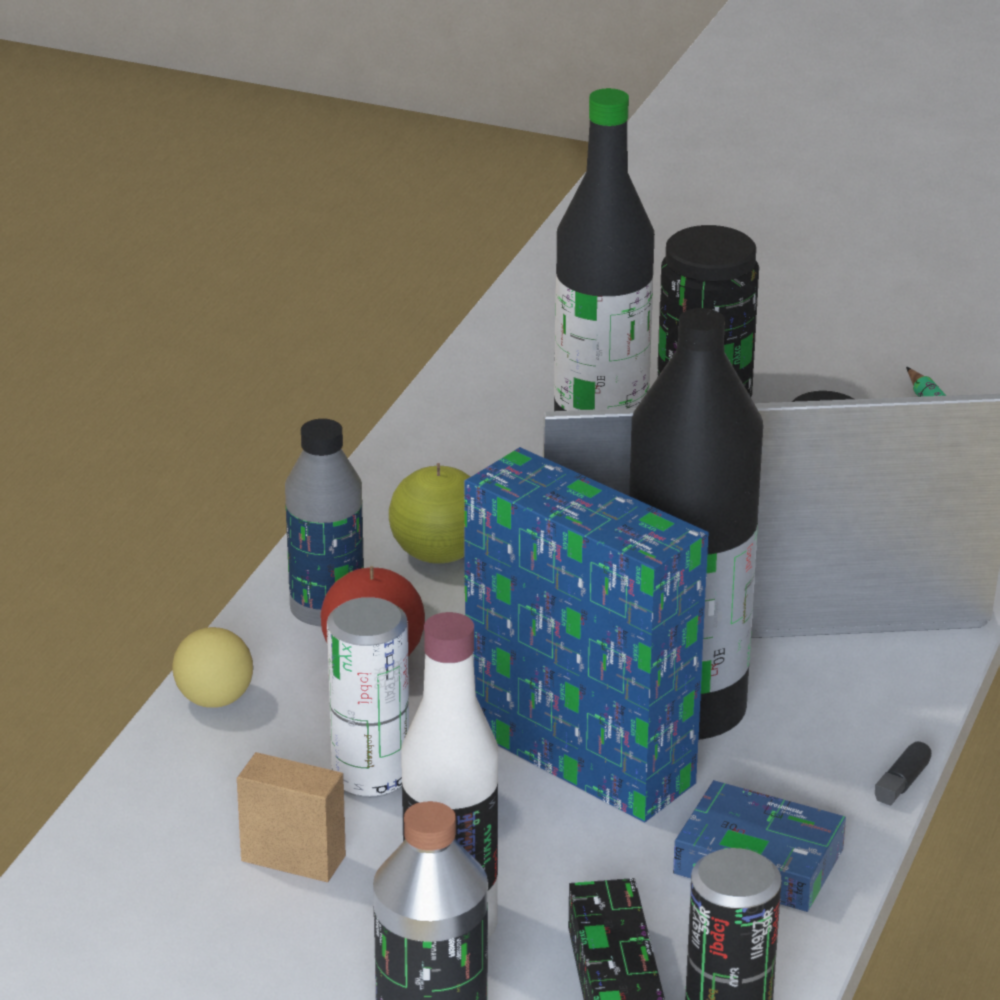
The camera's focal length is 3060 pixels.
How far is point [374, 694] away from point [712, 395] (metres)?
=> 0.30 m
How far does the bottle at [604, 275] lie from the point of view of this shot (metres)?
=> 2.35 m
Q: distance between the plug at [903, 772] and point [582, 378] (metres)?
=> 0.48 m
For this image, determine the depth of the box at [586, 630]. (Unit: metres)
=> 2.01 m
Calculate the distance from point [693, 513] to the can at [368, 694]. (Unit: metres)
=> 0.25 m
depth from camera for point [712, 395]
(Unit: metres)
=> 2.00 m
